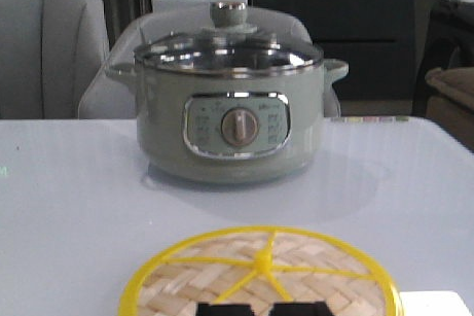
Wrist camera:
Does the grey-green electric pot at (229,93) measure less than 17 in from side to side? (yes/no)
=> Yes.
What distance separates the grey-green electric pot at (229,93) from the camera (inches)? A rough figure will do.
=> 22 in.
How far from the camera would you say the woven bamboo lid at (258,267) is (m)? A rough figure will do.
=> 0.39 m.
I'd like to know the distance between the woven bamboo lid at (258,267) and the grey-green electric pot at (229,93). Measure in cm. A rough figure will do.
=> 23 cm.
